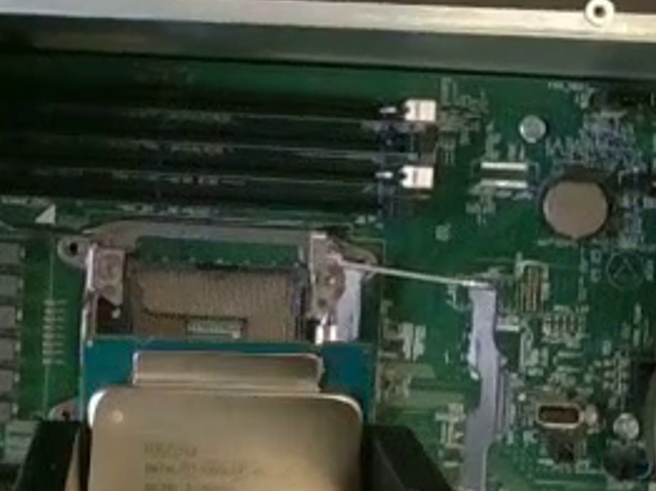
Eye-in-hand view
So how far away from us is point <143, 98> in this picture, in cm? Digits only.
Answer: 31
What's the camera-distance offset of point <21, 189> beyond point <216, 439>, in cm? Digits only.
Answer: 17
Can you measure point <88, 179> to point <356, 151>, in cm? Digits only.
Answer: 9
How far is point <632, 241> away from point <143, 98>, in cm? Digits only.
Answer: 17
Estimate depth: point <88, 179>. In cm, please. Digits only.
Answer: 31
